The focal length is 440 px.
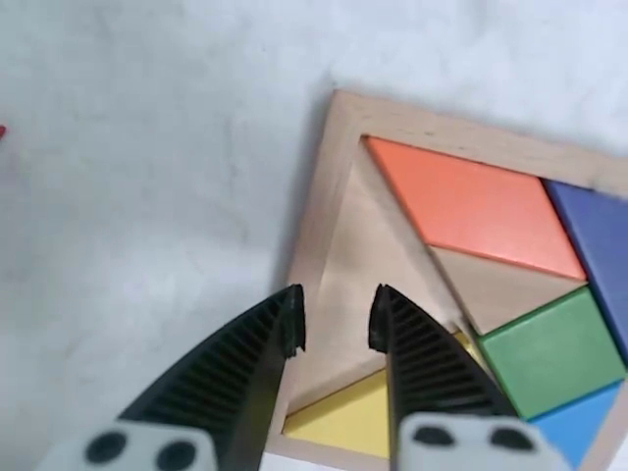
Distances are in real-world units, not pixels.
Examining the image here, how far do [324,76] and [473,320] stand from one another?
8.2 centimetres

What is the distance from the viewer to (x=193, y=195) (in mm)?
132

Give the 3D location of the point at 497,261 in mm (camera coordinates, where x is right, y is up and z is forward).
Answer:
(49, -7, 124)

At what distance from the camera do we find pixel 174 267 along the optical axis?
0.455 ft

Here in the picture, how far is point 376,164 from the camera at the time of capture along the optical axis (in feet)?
0.401

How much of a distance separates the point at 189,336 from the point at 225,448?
7.7cm

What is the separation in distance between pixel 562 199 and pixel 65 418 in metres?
0.176

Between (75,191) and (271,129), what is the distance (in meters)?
0.062

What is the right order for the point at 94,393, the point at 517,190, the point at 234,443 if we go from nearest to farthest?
the point at 234,443 → the point at 517,190 → the point at 94,393

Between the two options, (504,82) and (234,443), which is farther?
(504,82)

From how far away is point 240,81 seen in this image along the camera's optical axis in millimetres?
122

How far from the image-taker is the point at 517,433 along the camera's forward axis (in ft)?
0.241

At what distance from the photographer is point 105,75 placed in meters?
0.122

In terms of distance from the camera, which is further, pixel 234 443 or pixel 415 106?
pixel 415 106

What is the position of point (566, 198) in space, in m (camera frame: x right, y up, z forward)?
(0.065, 0.010, 0.118)

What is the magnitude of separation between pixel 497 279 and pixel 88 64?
0.420 ft

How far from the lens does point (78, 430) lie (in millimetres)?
158

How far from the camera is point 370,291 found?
0.137 m

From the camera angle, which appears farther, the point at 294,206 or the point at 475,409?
the point at 294,206

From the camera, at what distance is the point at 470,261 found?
0.124 m

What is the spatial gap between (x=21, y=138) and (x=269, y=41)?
77 mm

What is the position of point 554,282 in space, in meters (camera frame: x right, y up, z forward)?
(0.065, -0.013, 0.125)

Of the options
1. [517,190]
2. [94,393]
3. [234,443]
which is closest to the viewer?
[234,443]
